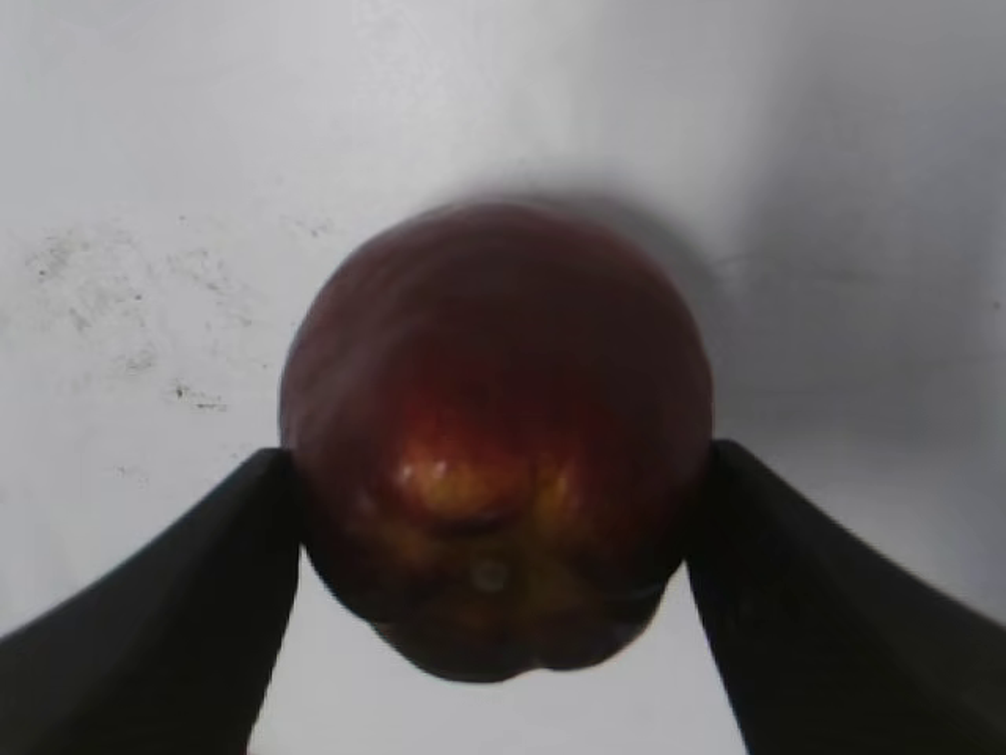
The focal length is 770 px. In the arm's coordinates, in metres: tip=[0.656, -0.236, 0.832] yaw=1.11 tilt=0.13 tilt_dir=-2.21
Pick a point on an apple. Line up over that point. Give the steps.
Apple: pixel (495, 427)
Going straight down, the gripper lands at: (499, 510)
Gap right in the image ≈ 0.001 m
Gap up in the image ≈ 0.024 m
Image right, in the arm's axes = (cos(yaw), sin(yaw)) = (cos(1.11), sin(1.11)) = (0.445, 0.896)
Image up, in the arm's axes = (-sin(yaw), cos(yaw)) = (-0.896, 0.445)
Move = gap right * image right + gap up * image up = 0.001 * (0.445, 0.896) + 0.024 * (-0.896, 0.445) = (-0.021, 0.012) m
Goal = tip + move = (0.656, -0.236) + (-0.021, 0.012) = (0.635, -0.224) m
Length of the move = sqrt((-0.021)^2 + 0.012^2) = 0.024 m
Lined up already (within 0.02 m)? 0.024 >= 0.02, so no
